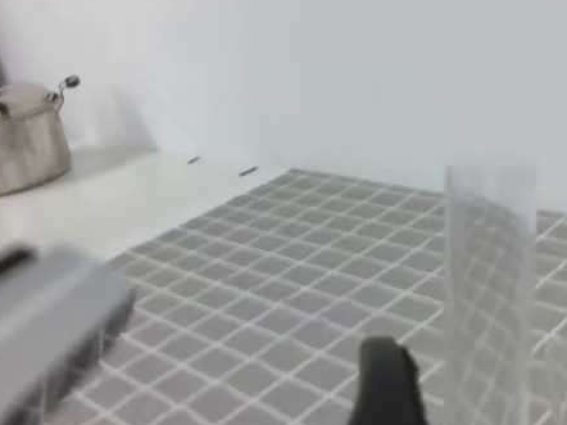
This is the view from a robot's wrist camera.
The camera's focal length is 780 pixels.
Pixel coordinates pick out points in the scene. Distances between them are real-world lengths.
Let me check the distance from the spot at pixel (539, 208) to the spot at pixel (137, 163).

They're about 69.1 cm apart.

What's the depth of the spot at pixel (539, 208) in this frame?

I'd estimate 84.1 cm.

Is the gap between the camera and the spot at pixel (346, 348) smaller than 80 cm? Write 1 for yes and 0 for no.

1

